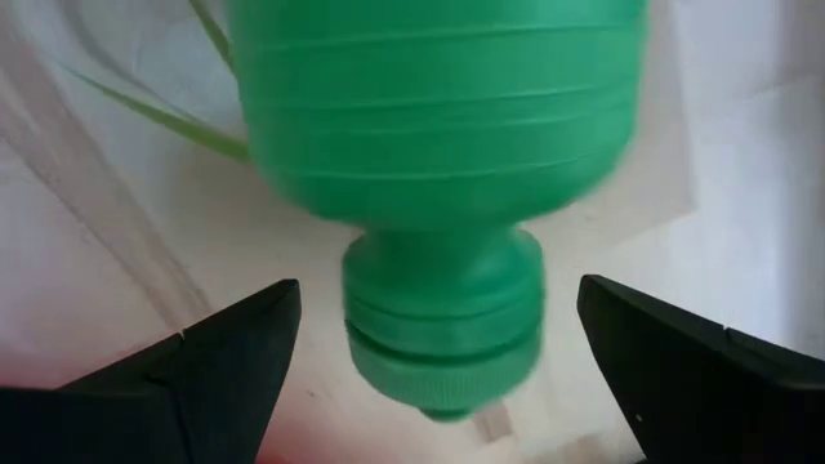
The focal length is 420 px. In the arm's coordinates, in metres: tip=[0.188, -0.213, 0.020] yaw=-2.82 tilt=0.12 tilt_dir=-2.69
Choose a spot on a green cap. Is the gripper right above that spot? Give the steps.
Green cap: at (445, 340)
Spot straight below the gripper: (450, 303)
Gap right in the picture ≈ -0.006 m
Gap up in the picture ≈ 0.007 m (measured in the arm's xy plane; from this camera angle, the point appears below the landing spot)
Picture right, in the arm's axes = (cos(yaw), sin(yaw)) = (cos(-2.82), sin(-2.82)) = (-0.949, -0.316)
Picture up, in the arm's axes = (-sin(yaw), cos(yaw)) = (0.316, -0.949)
Move = gap right · picture right + gap up · picture up = -0.006 · (-0.949, -0.316) + 0.007 · (0.316, -0.949) = (0.008, -0.005) m
New position = tip + move = (0.188, -0.213) + (0.008, -0.005) = (0.196, -0.218) m
Distance to move = √(0.008² + (-0.005)²) = 0.009 m
Lined up (within 0.02 m)? 0.009 < 0.02, so yes
